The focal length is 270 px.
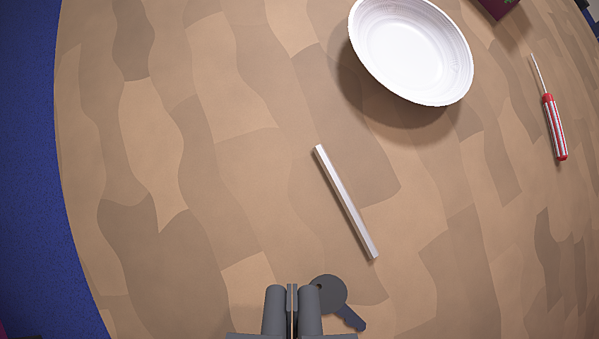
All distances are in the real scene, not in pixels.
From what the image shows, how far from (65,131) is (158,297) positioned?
0.467 ft

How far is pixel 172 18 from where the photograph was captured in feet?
0.57

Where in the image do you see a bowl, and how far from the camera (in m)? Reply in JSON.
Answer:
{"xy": [412, 49], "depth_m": 0.183}

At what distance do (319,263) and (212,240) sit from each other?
0.215ft

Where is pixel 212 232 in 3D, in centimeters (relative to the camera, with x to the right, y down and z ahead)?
(-5.2, 3.7, 15.5)

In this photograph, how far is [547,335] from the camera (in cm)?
16.1

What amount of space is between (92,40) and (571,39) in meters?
0.60

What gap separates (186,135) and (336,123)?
0.10m

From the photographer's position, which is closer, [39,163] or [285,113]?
[285,113]

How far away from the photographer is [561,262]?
17.4 centimetres

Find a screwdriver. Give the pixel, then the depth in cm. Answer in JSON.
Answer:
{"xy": [553, 121], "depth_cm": 18.6}

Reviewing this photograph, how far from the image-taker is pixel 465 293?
0.16 metres

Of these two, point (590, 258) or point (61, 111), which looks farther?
point (590, 258)

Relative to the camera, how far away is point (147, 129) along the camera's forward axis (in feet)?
0.53

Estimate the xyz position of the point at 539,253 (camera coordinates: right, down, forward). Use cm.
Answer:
(21.8, 7.6, 17.3)

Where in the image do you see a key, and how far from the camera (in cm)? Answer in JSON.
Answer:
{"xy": [336, 299], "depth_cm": 15.2}

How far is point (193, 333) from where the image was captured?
0.14 metres

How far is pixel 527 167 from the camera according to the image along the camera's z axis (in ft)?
0.60

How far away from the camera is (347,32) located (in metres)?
0.18

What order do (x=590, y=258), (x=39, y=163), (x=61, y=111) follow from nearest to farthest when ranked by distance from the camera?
(x=61, y=111), (x=590, y=258), (x=39, y=163)
